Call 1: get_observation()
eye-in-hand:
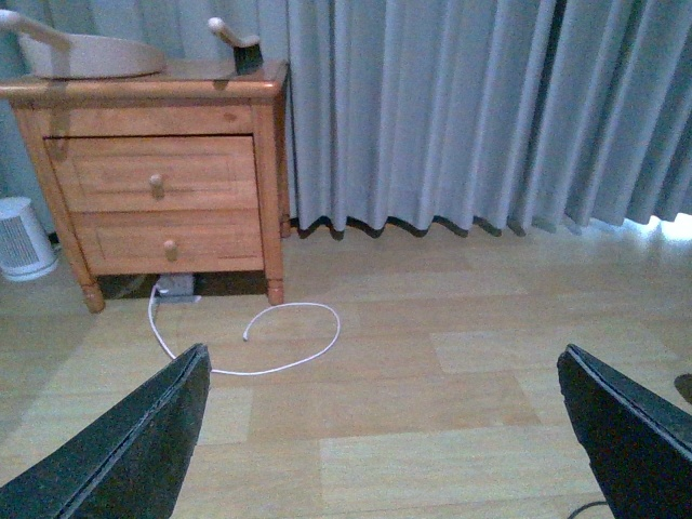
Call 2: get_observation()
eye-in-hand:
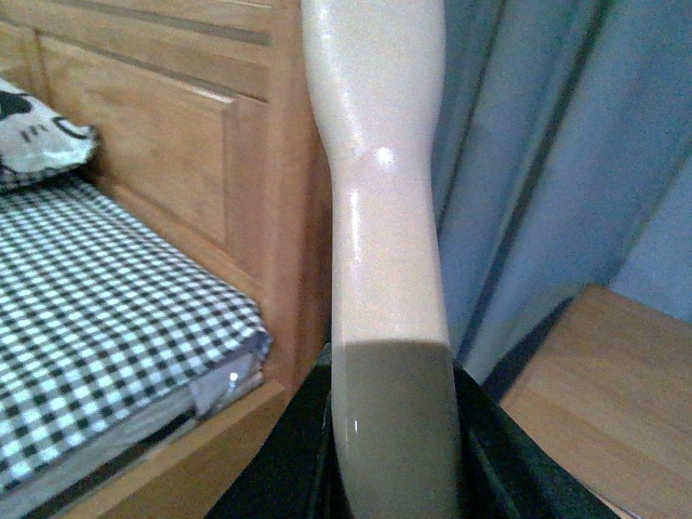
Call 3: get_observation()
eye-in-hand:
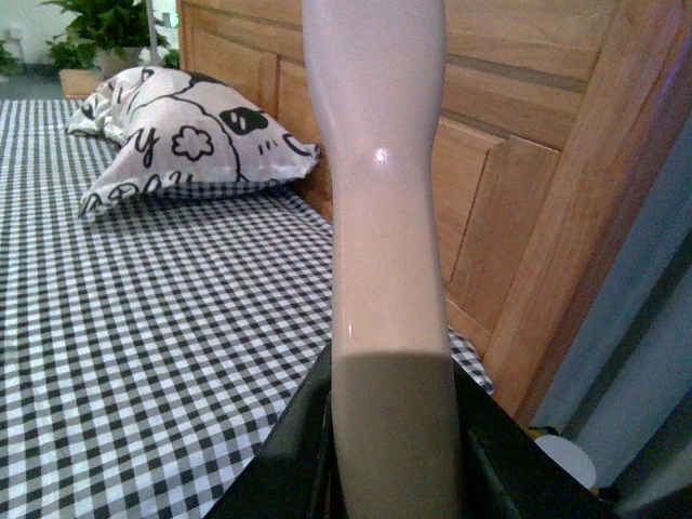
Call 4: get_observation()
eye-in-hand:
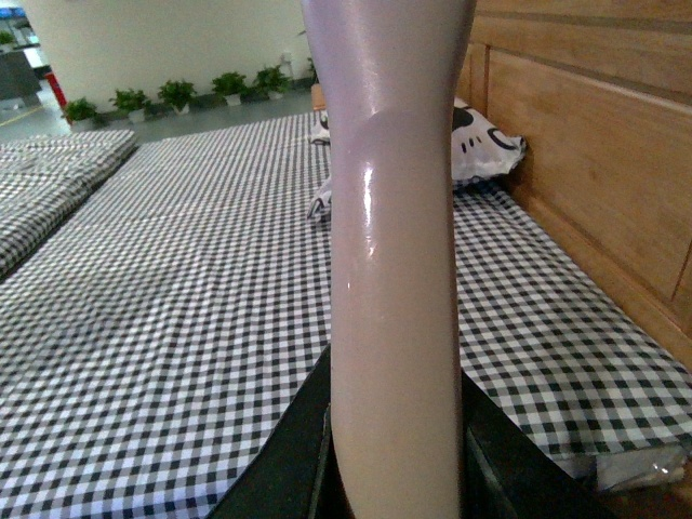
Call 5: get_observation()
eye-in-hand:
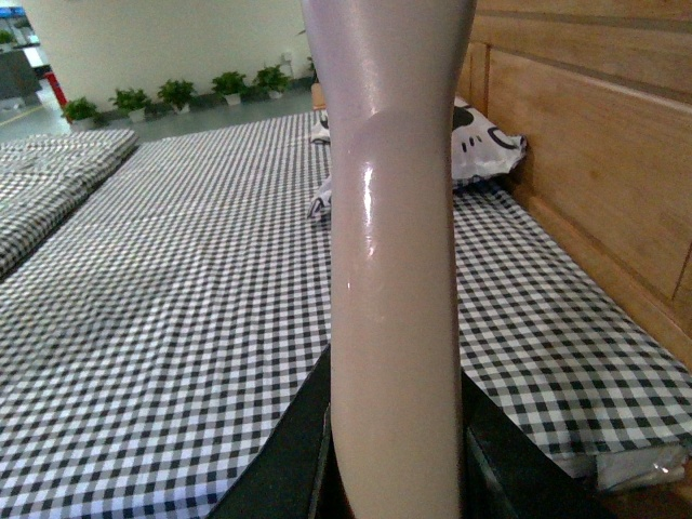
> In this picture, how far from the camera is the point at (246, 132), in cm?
151.8
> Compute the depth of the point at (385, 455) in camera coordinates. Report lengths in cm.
6.9
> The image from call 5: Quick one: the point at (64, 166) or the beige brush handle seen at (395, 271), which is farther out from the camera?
point at (64, 166)
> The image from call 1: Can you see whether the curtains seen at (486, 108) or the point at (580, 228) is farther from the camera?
point at (580, 228)
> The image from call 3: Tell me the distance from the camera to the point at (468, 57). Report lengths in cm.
48.8
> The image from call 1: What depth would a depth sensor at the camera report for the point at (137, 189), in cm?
86.1
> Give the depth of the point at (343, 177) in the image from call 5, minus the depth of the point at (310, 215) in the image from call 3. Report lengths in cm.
-73.0
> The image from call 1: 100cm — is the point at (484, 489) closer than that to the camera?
Yes.
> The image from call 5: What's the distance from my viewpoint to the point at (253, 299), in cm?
67.6
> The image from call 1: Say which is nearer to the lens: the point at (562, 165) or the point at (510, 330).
point at (510, 330)
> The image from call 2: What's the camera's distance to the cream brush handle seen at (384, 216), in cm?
8.6
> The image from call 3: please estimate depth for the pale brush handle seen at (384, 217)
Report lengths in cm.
8.7
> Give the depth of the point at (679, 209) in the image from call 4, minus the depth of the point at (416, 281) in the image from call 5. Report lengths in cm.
37.1
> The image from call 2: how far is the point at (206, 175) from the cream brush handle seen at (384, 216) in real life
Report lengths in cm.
51.7
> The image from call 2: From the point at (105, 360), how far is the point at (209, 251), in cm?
21.3
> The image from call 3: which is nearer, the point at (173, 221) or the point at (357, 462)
point at (357, 462)
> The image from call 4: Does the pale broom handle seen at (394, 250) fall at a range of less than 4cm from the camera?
No.
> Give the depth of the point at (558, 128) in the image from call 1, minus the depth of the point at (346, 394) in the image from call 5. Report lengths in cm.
108.6
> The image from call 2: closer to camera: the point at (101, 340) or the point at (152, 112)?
point at (101, 340)
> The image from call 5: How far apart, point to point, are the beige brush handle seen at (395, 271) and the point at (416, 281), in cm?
0.4
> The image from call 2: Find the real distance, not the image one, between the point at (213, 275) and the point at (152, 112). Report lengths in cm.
24.3
